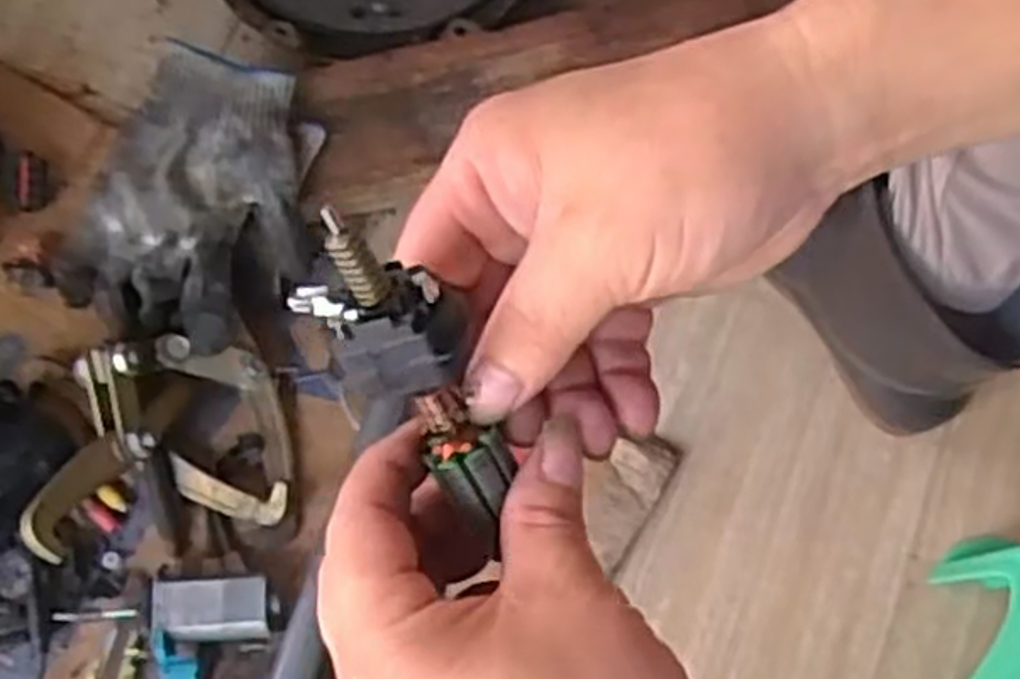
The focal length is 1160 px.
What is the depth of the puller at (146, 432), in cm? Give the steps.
Edge pixels: (25, 507), (297, 507)
Physical size ≈ 16.0 cm
Size in pixels = 297 − 25 = 272 px
Distance = focal length × physical size ÷ size in pixels = 1160 × 16.0 ÷ 272 = 68.2 cm
